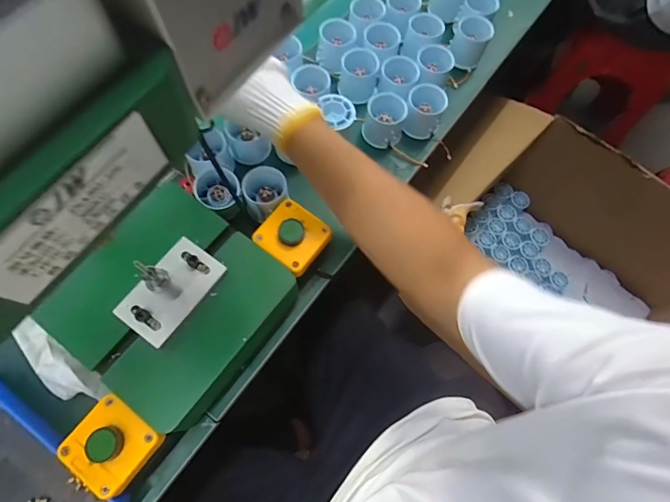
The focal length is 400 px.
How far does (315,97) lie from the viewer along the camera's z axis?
1.699 feet

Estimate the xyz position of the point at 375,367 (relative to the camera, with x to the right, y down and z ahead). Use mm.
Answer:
(66, 189, 637)

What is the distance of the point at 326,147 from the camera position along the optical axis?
38.5 centimetres

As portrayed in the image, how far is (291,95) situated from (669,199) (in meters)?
1.023

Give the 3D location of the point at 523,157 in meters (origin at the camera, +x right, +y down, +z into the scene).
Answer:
(0.591, -0.295, 1.242)

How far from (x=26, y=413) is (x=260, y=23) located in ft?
1.464

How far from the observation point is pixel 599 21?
45.61 inches

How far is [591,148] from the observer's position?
39.01 inches

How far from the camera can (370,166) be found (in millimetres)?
392

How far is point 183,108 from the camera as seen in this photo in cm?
16.5

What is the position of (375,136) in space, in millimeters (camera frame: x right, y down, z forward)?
(56, -156, 540)

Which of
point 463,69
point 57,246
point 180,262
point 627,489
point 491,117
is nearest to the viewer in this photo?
point 57,246

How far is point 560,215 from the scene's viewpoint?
1.352 m

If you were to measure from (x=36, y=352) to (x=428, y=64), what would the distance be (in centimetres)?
62.1

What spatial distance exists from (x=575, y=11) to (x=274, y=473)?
1469mm

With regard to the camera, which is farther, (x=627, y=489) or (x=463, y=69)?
(x=463, y=69)

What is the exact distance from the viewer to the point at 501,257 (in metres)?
1.160

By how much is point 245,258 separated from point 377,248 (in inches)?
5.51

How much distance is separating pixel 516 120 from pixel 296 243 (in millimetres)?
813

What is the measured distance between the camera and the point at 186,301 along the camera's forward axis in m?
0.394

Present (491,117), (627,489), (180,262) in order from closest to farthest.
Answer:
(627,489) → (180,262) → (491,117)

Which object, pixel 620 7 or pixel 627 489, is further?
pixel 620 7

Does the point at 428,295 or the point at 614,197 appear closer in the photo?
the point at 428,295
